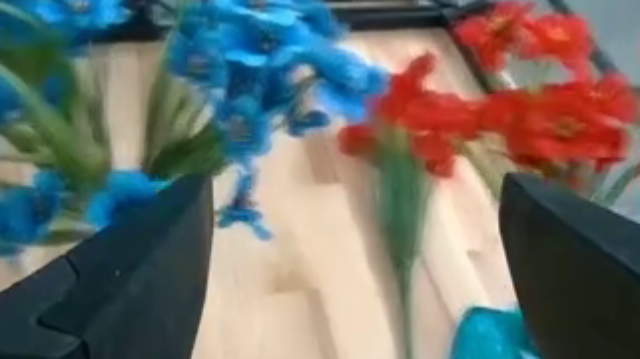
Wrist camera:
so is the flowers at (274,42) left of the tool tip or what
Yes

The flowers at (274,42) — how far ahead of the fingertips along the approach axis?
151 mm

